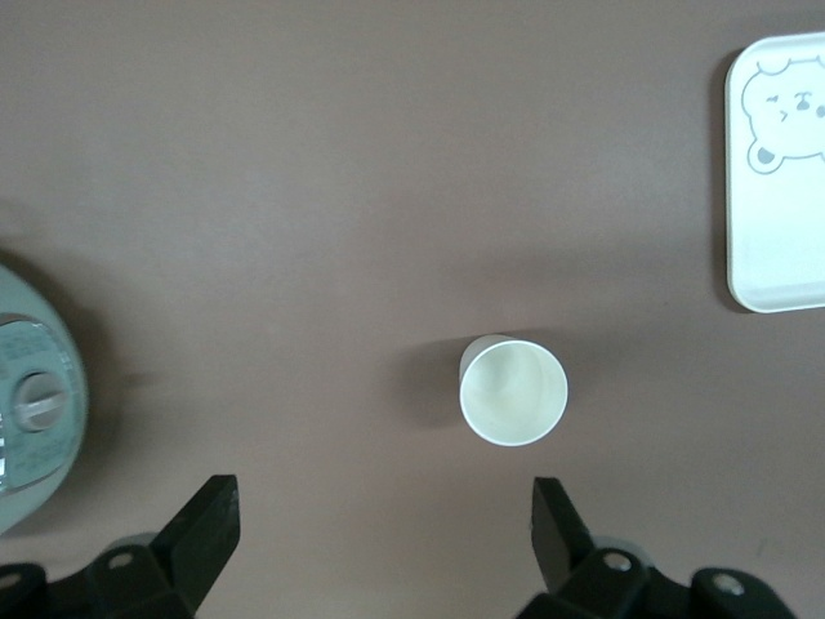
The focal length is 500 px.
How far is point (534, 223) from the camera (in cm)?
42.0
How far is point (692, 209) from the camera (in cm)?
42.2
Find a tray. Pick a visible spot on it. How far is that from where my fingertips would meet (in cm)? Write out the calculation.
Where the fingertips would meet: at (385, 504), depth ≈ 16.4 cm
Tray: at (775, 93), depth ≈ 40.8 cm
Forward = object depth − fingertip depth = 40.8 − 16.4 = 24.4 cm
Right of the fingertips ≈ 30.6 cm
Down from the fingertips ≈ -24.5 cm
Distance = √(forward² + right² + down²) = √(24.4² + 30.6² + (-24.5)²) = 46.2 cm
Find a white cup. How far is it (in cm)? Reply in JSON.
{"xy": [513, 381], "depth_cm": 43.7}
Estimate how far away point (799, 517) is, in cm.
46.6
